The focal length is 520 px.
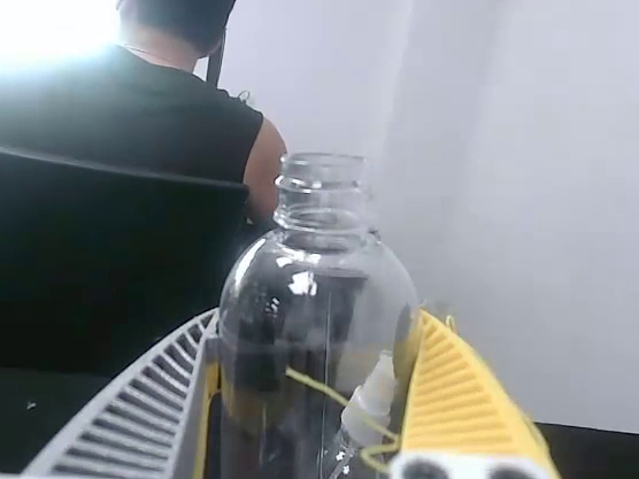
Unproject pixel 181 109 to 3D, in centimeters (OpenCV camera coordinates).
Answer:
(-18.8, -17.7, 70.0)

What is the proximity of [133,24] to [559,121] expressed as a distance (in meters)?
0.861

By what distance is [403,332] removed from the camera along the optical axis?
11.4 cm

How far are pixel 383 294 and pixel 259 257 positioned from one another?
28 mm

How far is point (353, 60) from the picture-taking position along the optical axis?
5.151 ft

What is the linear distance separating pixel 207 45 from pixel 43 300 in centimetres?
45.3

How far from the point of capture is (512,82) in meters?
1.225

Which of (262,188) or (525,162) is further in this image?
(525,162)

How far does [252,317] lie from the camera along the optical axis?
11.1 cm

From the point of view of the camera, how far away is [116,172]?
1.958ft

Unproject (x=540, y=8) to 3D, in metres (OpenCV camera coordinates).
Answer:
(0.489, -0.511, 1.167)

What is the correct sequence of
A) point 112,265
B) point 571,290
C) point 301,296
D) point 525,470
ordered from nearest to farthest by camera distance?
point 525,470 < point 301,296 < point 112,265 < point 571,290

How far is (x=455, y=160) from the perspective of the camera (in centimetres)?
136.2

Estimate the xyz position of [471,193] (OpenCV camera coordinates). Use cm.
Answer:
(37.9, -11.5, 131.8)

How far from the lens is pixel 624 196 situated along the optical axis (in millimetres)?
994

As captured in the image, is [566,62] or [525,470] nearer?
[525,470]

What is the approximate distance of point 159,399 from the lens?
96 mm

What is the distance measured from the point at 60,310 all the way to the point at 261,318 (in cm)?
59.7

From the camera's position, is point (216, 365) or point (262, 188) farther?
point (262, 188)

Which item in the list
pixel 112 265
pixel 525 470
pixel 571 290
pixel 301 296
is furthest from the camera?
pixel 571 290

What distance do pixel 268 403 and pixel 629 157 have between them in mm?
1069

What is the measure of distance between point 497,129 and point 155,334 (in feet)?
3.110

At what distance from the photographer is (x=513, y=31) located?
1230 millimetres
